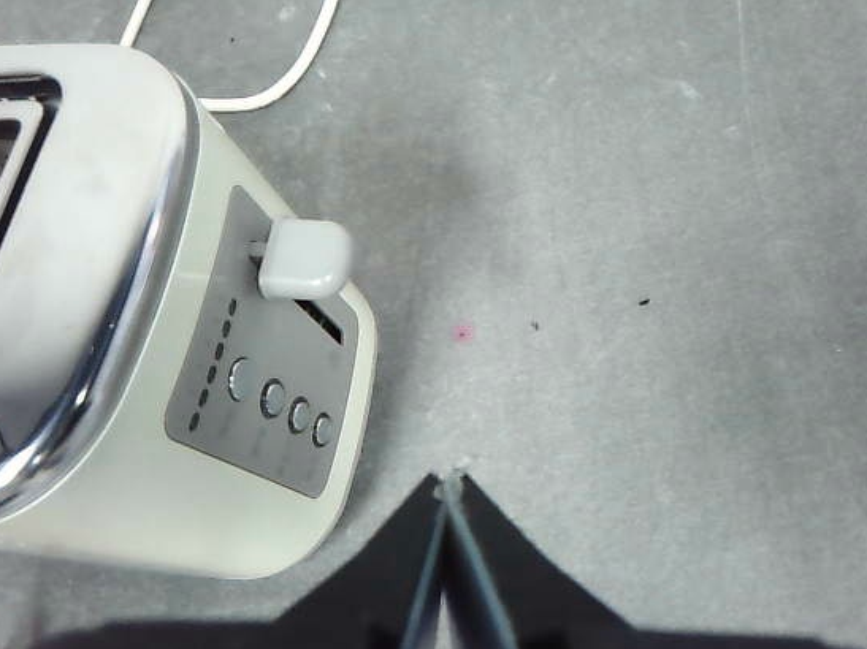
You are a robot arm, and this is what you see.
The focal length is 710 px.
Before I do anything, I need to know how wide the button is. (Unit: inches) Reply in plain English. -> About 1.2 inches.
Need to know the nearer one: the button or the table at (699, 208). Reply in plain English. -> The button is the nearer one.
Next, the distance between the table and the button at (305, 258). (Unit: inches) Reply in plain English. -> That's roughly 8.3 inches.
